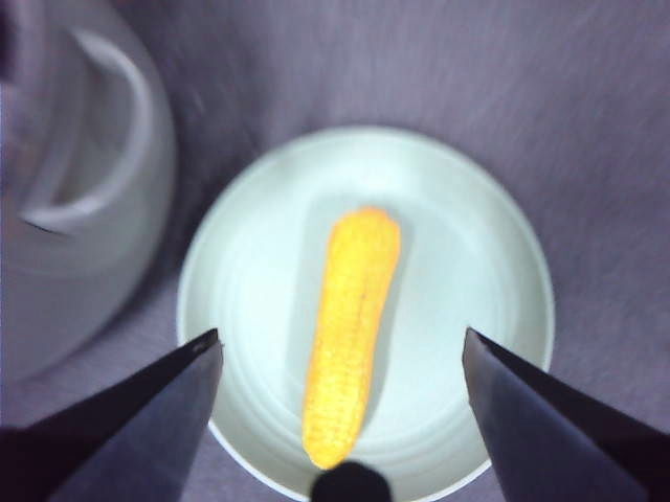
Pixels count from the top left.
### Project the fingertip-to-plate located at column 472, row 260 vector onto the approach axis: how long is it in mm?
139 mm.

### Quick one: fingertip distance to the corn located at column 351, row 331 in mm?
106 mm.

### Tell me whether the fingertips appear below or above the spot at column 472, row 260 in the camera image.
Below.

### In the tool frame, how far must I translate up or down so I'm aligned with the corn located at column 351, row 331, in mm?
Down by 52 mm.

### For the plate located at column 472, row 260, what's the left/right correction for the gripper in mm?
Right by 76 mm.

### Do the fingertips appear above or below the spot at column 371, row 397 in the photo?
Above.

